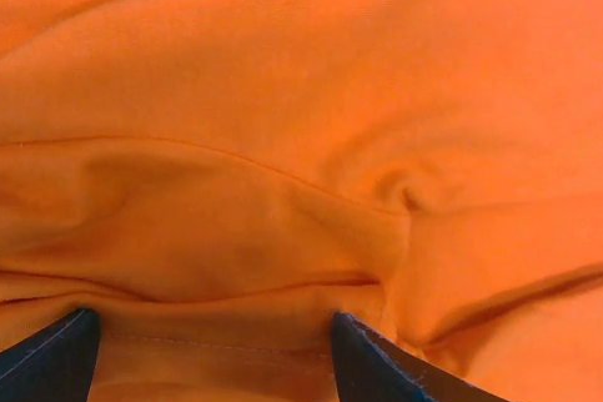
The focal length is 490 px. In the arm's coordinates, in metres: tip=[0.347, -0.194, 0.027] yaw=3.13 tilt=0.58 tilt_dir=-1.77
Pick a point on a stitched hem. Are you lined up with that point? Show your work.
Stitched hem: at (207, 345)
Where the gripper would land: (212, 319)
Error right in the picture ≈ -0.001 m
Error up in the picture ≈ -0.010 m
Picture right, in the arm's axes = (cos(yaw), sin(yaw)) = (cos(3.13), sin(3.13)) = (-1.000, 0.012)
Picture up, in the arm's axes = (-sin(yaw), cos(yaw)) = (-0.012, -1.000)
Move = error right × picture right + error up × picture up = -0.001 × (-1.000, 0.012) + (-0.010) × (-0.012, -1.000) = (0.001, 0.010) m
Goal = tip + move = (0.347, -0.194) + (0.001, 0.010) = (0.348, -0.184) m
Length of the move = √(0.001² + 0.010²) = 0.010 m
Lined up (within 0.02 m)? 0.010 < 0.02, so yes
